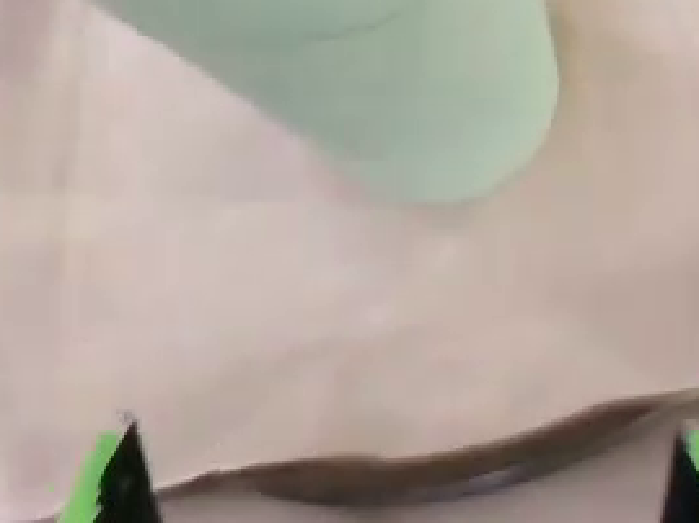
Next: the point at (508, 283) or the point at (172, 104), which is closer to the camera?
The point at (508, 283)
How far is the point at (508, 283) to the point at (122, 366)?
Approximately 11.2 cm
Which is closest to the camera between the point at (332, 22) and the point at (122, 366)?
The point at (332, 22)
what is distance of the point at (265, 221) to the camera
Approximately 26.0 cm
